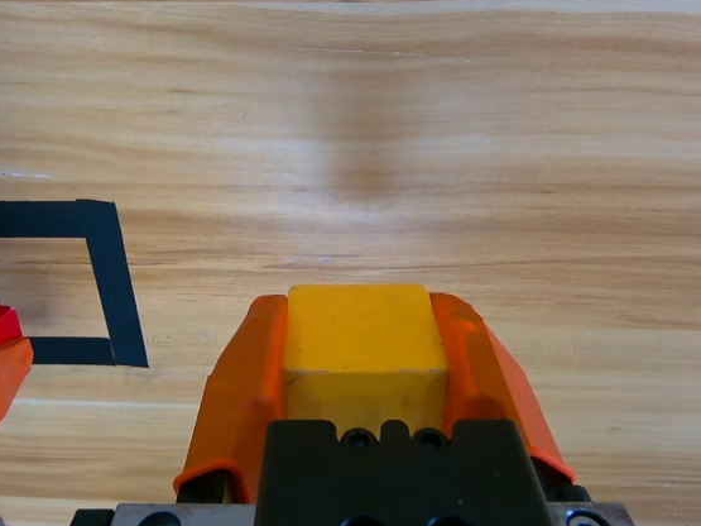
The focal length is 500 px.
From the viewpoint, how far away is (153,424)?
1.010 feet

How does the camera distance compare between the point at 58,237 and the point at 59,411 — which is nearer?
the point at 58,237

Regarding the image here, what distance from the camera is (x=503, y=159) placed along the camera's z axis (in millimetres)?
233

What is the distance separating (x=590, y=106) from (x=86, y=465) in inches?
14.49

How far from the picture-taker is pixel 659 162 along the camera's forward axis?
232 millimetres

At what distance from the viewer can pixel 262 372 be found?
0.11m

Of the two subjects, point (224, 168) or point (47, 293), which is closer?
point (224, 168)

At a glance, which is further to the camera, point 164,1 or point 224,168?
point 224,168

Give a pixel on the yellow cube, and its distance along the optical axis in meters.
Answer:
(364, 343), 0.125 meters

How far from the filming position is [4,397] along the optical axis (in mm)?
213

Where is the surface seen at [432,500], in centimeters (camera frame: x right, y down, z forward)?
(1.2, 3.3, 6.8)

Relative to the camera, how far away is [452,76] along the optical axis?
0.22 meters

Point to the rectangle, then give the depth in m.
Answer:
(113,293), 0.268 m

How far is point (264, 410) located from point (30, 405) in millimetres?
285

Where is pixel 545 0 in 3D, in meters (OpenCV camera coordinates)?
(0.079, -0.106, 0.205)

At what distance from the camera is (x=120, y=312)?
0.27m

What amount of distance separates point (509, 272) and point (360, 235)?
0.08 meters

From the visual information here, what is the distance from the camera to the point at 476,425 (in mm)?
82

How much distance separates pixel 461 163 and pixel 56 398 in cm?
27.9
